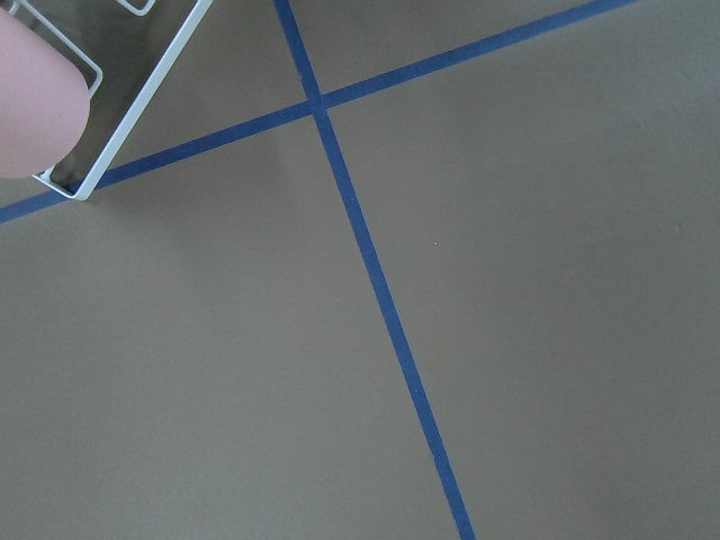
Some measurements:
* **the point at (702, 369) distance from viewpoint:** 36 centimeters.
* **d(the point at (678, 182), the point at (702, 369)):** 13 centimeters.
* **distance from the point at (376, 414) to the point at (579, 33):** 29 centimeters.
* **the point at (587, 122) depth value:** 36 centimeters.
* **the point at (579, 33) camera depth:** 35 centimeters.
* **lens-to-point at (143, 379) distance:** 36 centimeters.
